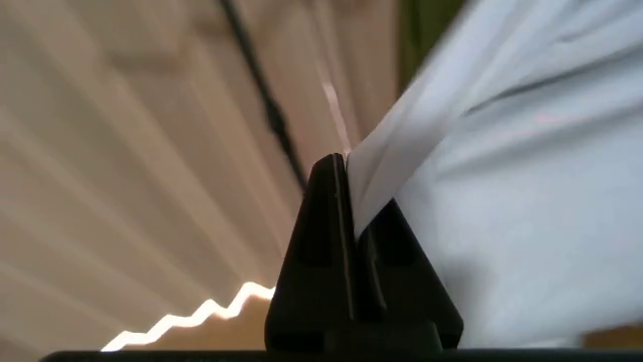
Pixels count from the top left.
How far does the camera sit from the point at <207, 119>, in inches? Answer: Approximately 27.2 in.
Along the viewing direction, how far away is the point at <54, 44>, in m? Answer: I'd say 0.542 m.
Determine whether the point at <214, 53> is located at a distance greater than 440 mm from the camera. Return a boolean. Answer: true
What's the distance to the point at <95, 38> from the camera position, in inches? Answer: I'd say 21.7 in.
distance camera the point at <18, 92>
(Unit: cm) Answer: Its depth is about 57.2 cm.
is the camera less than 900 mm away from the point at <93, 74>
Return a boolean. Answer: true
